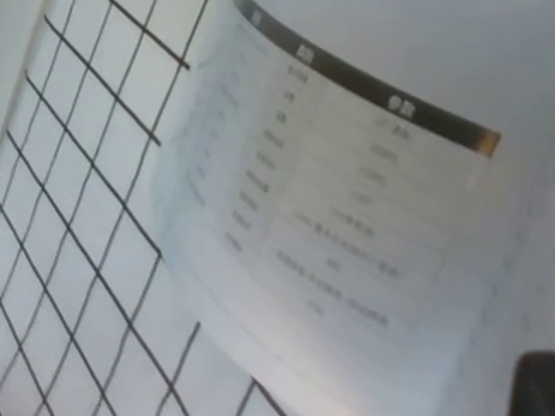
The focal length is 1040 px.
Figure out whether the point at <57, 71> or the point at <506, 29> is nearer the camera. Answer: That's the point at <506, 29>.
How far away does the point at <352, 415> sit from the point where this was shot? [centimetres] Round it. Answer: The depth is 33 cm.
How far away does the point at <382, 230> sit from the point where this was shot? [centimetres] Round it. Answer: 32 cm or so.
